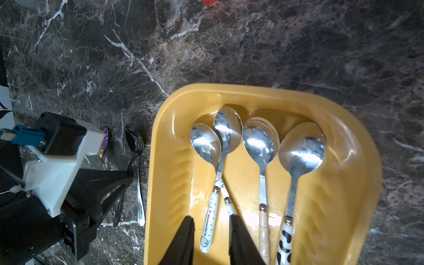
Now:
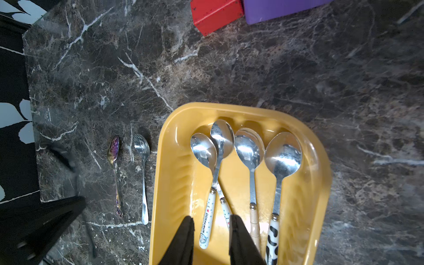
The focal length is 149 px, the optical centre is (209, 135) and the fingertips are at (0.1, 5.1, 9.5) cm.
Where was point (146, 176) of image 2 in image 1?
[140, 172]
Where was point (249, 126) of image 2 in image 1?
[261, 115]
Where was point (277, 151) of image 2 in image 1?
[295, 145]
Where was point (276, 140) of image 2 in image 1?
[295, 131]
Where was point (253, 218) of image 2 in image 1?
[262, 222]
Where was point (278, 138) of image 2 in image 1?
[298, 129]
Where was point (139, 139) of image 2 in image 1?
[130, 131]
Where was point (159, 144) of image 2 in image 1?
[154, 136]
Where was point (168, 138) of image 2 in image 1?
[164, 129]
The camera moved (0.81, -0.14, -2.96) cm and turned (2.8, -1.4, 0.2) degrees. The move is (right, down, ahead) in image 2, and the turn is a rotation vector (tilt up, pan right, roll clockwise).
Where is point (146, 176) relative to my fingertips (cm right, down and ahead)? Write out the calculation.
Match in image 1: (140, 172)
Lens distortion: small
Corrected for the turn = (140, 172) rotated by (-2.8, 1.4, -0.2) degrees = (144, 180)
Shift in y = 180 - 176 = 4 px, too small to triangulate
Estimated depth: about 28.1 cm
Right of the camera: about -11.9 cm
Down from the camera: about 7.2 cm
Offset = (right, down, depth) - fingertips = (-11.9, 7.2, 28.1) - (0.1, 5.1, 9.5) = (-12.0, 2.1, 18.6) cm
Between the fingers? no
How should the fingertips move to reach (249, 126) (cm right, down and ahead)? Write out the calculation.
Match in image 1: (261, 115)
Lens distortion: small
Corrected for the turn = (261, 115) rotated by (-2.8, 1.4, -0.2) degrees = (265, 122)
Shift in x = 265 - 249 = 16 px
Pixels from centre = 265 - 209 = 56 px
Depth = (focal length * move right - pixels from centre * move ahead) / shift = (149 * 0.81 - 56 * (-2.96)) / 16 = (120.69 - (-165.76)) / 16 = 286.45 / 16 = 17.9 cm
Right of the camera = (x - centre x) * depth / focal length = (249 - 209) * 17.9 / 149 = 4.8 cm
Down from the camera = (y - centre y) * depth / focal length = (126 - 135) * 17.9 / 149 = -1.1 cm
Offset = (right, down, depth) - fingertips = (4.8, -1.1, 17.9) - (0.1, 5.1, 9.5) = (4.7, -6.2, 8.4) cm
Between the fingers? no
